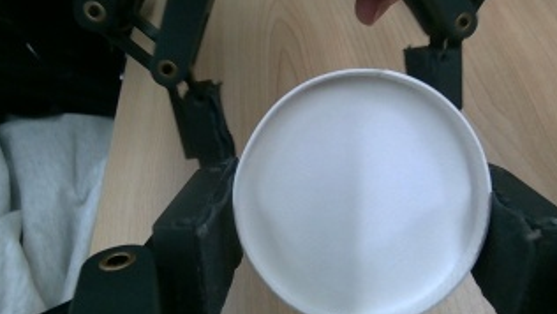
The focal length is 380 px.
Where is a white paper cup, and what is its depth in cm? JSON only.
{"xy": [362, 184], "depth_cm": 8.4}
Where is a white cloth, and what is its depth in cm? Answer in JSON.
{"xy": [22, 168], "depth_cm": 25.0}
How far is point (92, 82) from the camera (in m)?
0.298
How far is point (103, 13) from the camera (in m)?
0.105
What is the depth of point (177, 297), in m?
0.072
